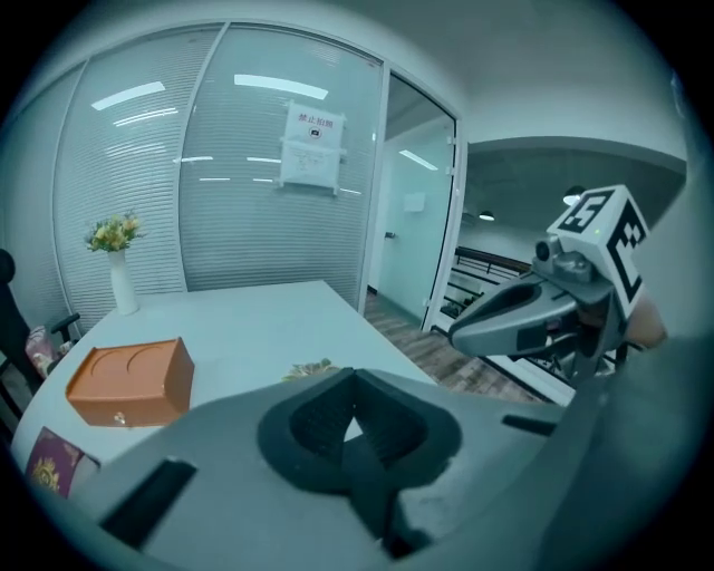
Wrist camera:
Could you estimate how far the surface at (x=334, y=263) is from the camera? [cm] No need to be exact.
107 centimetres
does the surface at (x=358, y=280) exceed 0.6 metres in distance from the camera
yes
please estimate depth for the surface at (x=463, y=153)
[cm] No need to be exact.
127 centimetres
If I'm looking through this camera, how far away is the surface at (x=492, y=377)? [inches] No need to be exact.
45 inches
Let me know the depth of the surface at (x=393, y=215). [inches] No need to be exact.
84 inches
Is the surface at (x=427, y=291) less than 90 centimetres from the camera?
no
